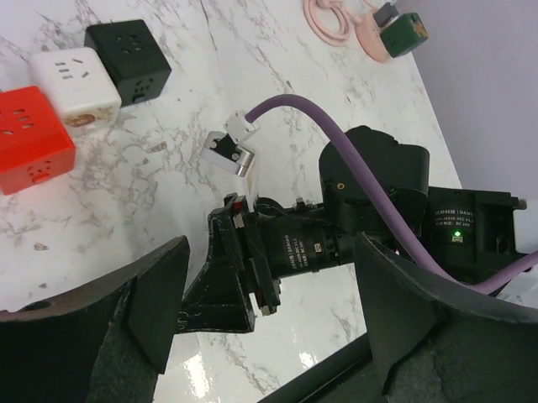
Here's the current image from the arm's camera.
camera frame is x right, y down, z forward. where is the red cube adapter, in millimeters?
-184, -45, 252
